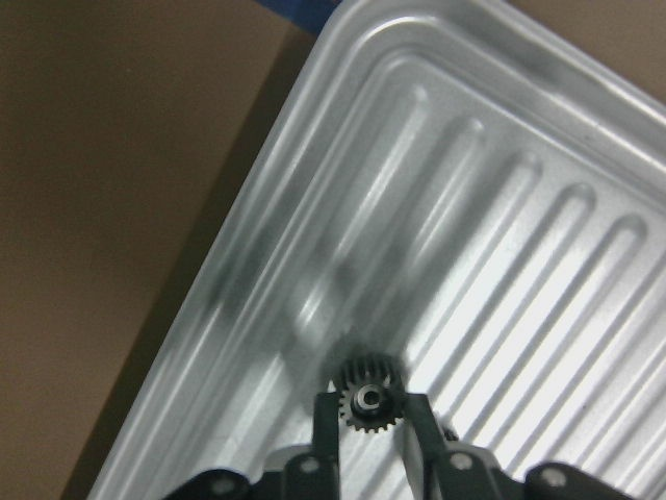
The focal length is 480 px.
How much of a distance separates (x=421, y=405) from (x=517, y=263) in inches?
2.08

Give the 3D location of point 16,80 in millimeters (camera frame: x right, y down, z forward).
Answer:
(-90, -48, 135)

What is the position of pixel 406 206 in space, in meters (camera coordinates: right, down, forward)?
(0.021, -0.013, 0.145)

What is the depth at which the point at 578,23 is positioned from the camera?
0.136 m

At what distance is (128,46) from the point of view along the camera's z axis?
0.134 m

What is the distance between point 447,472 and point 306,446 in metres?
0.044

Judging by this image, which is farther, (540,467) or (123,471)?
(123,471)

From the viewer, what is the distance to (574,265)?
0.151m

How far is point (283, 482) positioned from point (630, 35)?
15.1 cm

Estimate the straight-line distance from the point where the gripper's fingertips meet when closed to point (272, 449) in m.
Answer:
0.035

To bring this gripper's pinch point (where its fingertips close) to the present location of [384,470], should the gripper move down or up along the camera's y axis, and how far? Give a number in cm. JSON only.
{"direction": "down", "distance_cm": 1.8}

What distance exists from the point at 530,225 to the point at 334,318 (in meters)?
0.067

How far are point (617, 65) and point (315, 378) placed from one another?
0.429 ft

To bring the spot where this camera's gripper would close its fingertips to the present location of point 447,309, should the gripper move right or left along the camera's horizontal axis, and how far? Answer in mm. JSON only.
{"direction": "right", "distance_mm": 24}

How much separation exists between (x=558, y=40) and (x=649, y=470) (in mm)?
150

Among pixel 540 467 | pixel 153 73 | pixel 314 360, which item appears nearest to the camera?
pixel 540 467

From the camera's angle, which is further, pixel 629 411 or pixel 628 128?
pixel 629 411

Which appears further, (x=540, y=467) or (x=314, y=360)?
(x=314, y=360)

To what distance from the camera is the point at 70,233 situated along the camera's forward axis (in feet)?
0.479

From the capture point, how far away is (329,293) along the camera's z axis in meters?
0.151

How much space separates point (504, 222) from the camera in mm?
147

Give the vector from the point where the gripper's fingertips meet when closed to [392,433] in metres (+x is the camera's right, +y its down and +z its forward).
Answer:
(0.008, 0.005, 0.004)

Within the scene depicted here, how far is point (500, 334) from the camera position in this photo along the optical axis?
0.511 feet

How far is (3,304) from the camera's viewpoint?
0.495ft

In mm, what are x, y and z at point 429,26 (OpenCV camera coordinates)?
(26, -61, 132)

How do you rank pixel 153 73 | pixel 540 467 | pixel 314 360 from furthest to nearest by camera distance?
pixel 314 360
pixel 153 73
pixel 540 467

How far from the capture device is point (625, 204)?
14.7 cm
